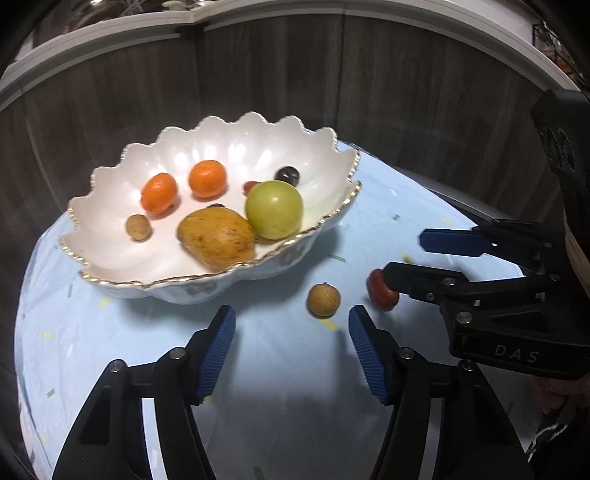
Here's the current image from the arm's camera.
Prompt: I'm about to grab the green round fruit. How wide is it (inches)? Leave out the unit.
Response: 1.7

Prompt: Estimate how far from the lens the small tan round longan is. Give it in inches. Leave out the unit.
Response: 7.0

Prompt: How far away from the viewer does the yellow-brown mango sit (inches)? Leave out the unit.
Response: 5.8

